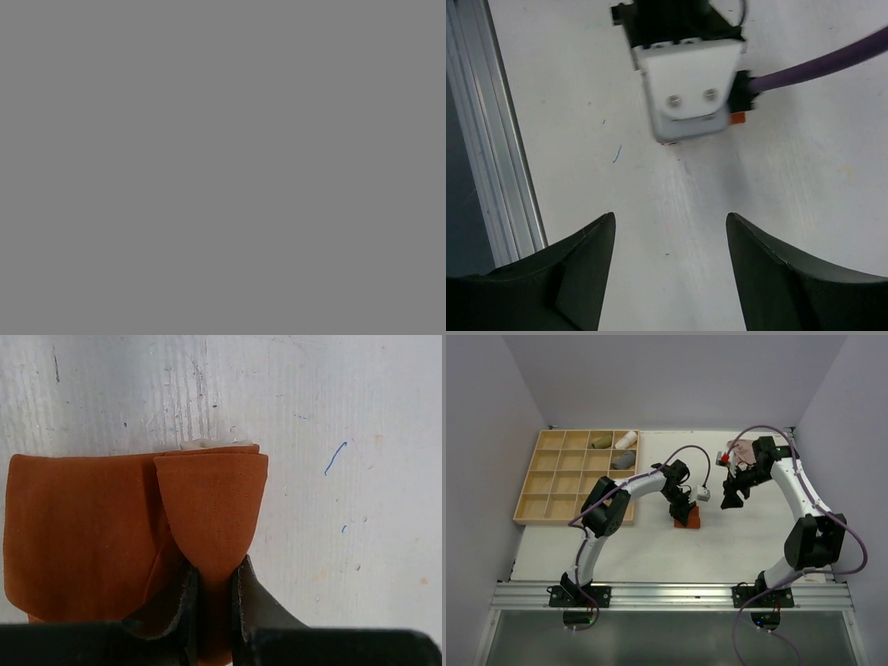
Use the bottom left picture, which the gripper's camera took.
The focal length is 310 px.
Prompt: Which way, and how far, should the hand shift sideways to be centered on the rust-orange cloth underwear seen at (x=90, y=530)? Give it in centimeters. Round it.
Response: left by 5 centimeters

